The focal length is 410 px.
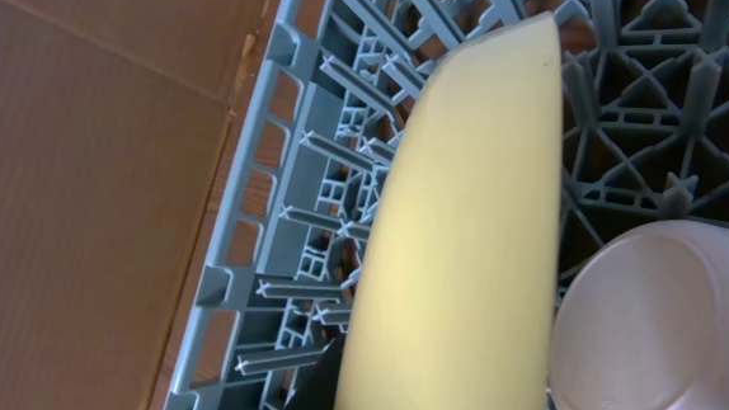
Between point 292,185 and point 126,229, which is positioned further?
point 126,229

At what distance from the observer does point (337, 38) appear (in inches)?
14.30

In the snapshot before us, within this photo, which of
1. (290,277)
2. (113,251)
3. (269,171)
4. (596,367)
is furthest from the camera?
(113,251)

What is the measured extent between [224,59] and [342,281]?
0.996 ft

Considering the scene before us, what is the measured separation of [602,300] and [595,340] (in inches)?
0.68

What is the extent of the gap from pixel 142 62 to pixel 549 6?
373 millimetres

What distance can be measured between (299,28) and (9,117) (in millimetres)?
249

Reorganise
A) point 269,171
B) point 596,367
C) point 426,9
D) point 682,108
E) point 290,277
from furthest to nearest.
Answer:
point 290,277
point 269,171
point 426,9
point 682,108
point 596,367

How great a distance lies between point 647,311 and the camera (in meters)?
0.15

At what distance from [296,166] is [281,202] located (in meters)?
0.03

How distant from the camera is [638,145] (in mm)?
238

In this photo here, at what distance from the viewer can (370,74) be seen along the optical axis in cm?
36.2

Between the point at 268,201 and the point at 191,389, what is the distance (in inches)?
6.01

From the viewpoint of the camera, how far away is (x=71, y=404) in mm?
428

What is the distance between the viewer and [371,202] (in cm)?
33.9

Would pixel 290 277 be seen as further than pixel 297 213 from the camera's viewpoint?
Yes

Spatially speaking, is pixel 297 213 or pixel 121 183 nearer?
pixel 297 213

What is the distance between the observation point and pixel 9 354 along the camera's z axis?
0.38 metres

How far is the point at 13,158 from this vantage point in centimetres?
35.6

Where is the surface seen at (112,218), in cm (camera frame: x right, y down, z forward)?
(-25.4, 1.4, 42.4)

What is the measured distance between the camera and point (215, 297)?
1.029 feet

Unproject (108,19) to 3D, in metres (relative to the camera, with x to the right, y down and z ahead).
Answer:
(-0.234, -0.170, 0.388)

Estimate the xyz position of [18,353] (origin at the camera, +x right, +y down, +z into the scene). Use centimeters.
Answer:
(-31.7, 13.6, 38.4)
